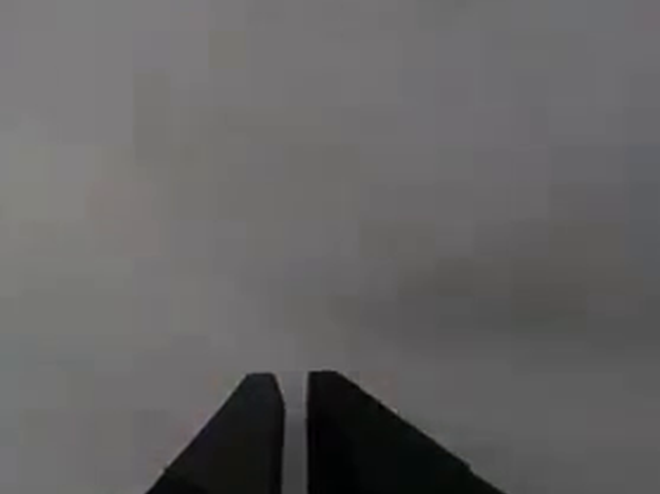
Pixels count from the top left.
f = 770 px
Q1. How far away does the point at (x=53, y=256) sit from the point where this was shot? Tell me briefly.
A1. 8.3in.

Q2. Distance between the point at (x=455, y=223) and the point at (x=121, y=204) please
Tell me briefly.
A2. About 4.0in apart.

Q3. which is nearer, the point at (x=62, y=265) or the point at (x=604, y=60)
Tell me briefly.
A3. The point at (x=62, y=265), it seems.

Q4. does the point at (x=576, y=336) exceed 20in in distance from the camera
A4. No

